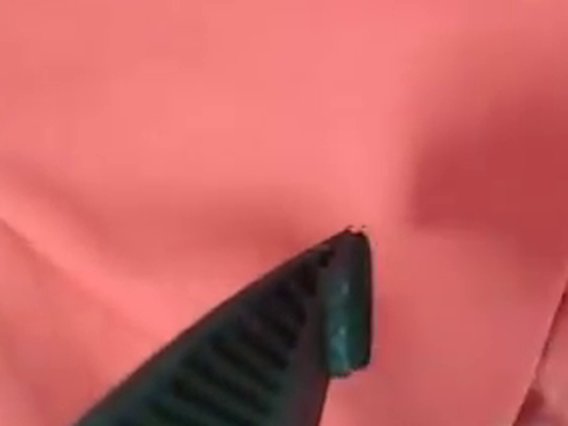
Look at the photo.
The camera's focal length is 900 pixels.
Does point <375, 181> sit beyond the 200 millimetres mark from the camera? no
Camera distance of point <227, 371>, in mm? about 105 millimetres
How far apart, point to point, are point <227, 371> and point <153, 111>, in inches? about 2.6 inches
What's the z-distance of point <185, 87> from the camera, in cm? about 15.4 centimetres
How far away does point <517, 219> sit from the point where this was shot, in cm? about 15.1 centimetres
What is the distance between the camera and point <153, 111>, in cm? about 15.8 centimetres
